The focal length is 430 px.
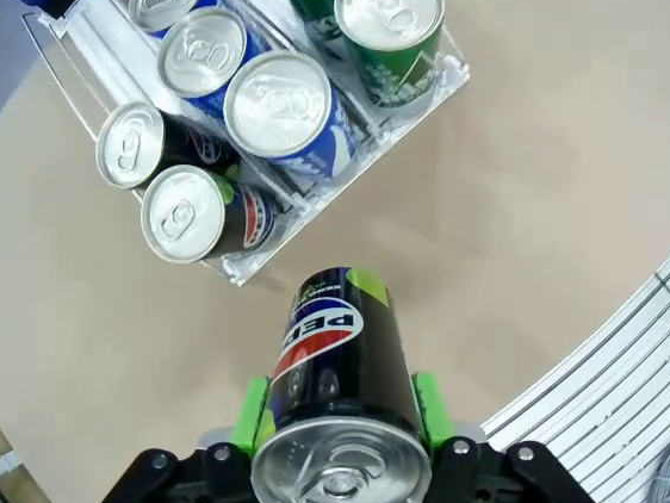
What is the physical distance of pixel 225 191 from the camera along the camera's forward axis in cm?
22.5

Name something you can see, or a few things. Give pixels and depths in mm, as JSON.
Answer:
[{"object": "black can", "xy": [332, 343], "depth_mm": 131}]

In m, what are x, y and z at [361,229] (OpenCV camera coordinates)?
(0.021, -0.017, 0.331)

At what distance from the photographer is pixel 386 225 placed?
0.33 m

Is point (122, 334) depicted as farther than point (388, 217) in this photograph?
Yes

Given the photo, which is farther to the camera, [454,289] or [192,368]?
[192,368]

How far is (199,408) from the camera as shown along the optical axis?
367mm

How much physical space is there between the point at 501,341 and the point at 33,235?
0.48m

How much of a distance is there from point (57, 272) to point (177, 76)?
0.995ft

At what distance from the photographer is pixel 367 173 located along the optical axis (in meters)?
0.33

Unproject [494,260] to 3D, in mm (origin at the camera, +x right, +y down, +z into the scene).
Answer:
(122, 6, 315)

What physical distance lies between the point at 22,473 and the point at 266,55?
1.68 m

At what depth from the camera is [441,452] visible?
10.1cm

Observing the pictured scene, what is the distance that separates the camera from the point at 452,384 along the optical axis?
326 mm

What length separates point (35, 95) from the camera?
385 mm

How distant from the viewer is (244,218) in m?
0.25

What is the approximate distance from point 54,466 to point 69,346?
7.36 inches

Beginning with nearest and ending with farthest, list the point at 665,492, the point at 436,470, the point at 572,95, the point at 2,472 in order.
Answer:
the point at 436,470 → the point at 572,95 → the point at 665,492 → the point at 2,472
